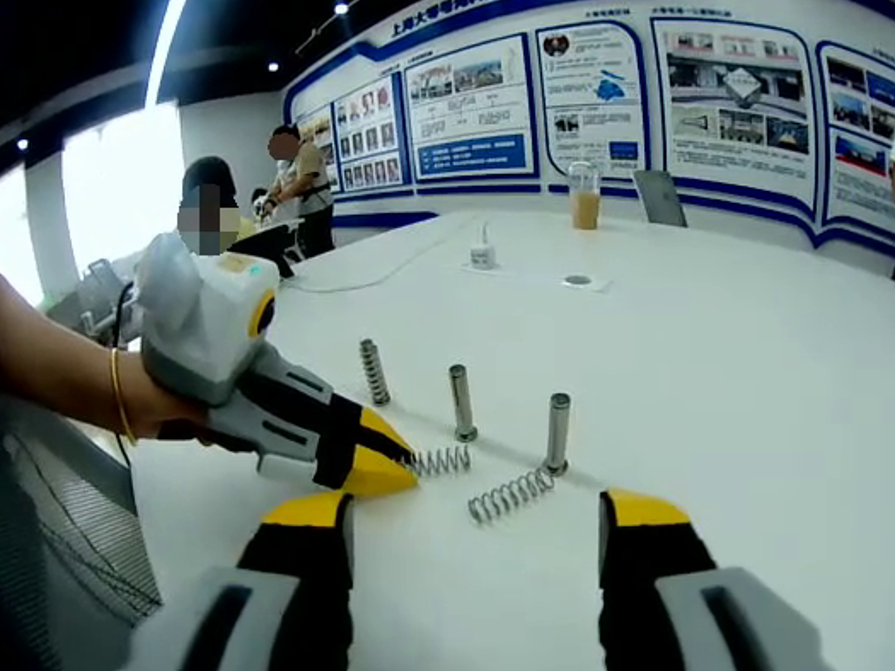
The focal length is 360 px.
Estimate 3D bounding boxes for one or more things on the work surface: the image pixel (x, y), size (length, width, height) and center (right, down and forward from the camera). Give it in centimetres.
- metal pin: [556, 460]; [1.3, 0.9, 5.7]; [6.3, 6.2, 20.0] cm

